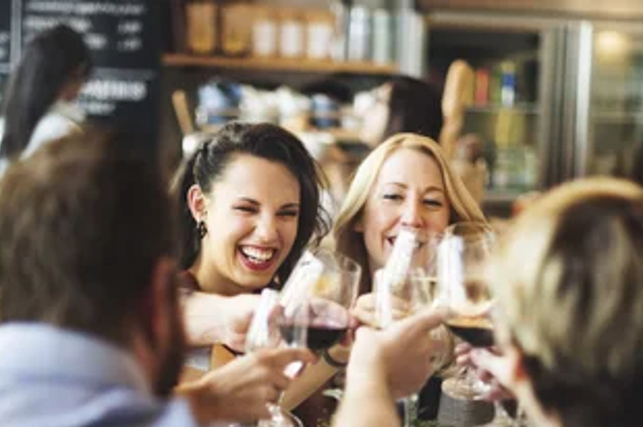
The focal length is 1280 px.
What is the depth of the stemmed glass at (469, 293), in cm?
170.4
